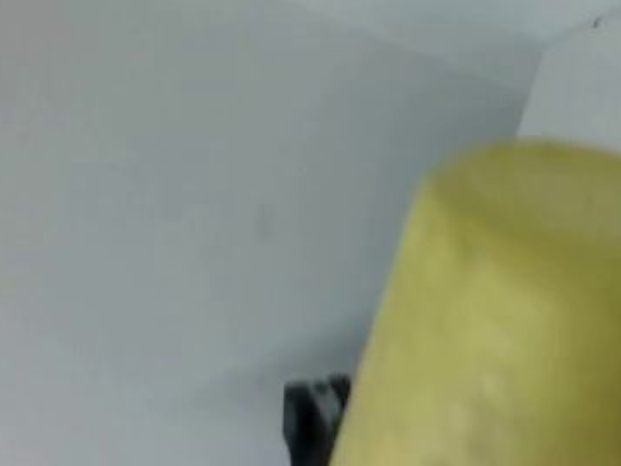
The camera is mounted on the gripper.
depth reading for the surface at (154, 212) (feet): 4
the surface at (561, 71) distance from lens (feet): 4
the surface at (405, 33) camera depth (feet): 4
